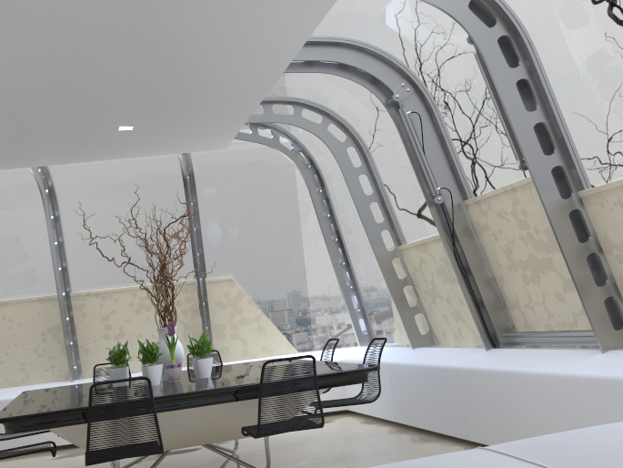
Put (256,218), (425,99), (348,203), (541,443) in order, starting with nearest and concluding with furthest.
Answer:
(541,443), (425,99), (348,203), (256,218)

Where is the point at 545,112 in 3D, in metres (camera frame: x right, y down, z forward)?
(1.48, -0.77, 5.02)

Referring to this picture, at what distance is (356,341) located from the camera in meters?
9.85

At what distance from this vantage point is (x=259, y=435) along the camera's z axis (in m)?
5.02

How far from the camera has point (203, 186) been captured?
30.8 ft

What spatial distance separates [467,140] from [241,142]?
141 inches

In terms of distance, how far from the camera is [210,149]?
8114 millimetres

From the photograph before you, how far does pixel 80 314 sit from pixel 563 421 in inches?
246

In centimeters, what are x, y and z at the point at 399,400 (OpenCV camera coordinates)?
(83, 157, 760)

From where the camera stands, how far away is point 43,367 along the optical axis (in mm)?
9619

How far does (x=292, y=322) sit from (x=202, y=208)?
5.69 ft

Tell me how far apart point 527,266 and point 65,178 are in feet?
18.2

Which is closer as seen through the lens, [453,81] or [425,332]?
[453,81]

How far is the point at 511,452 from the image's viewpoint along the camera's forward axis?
1.53 metres

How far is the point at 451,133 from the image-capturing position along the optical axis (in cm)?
630

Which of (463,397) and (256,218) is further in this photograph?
(256,218)

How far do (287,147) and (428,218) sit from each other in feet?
8.32

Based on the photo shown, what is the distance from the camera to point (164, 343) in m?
6.72

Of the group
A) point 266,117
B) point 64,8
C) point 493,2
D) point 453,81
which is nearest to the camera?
point 64,8

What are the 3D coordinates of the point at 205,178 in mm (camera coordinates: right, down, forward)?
(-1207, -644, 9362)

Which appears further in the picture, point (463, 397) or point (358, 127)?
point (358, 127)

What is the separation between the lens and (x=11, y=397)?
917 cm

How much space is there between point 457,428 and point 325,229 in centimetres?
350
